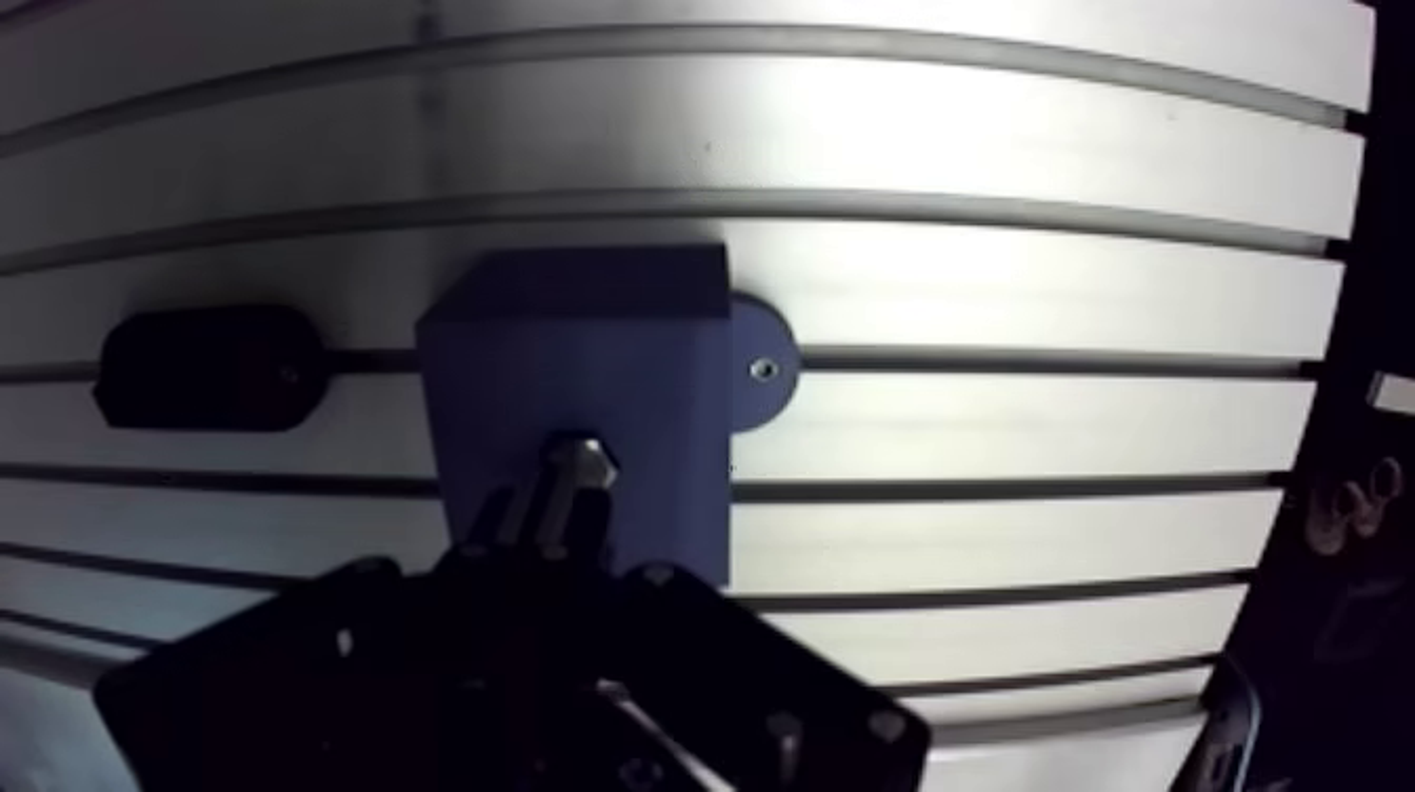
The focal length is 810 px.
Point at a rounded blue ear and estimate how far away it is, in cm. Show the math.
Location: (763, 371)
Edges: (764, 302), (764, 422)
Size in pixels = 422 - 302 = 120 px
True size ≈ 3.8 cm
Depth = focal length × true size / size in pixels = 810 × 3.8 / 120 = 25.6 cm
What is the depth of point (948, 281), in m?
0.244
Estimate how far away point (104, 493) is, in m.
0.290
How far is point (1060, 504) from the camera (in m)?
0.281
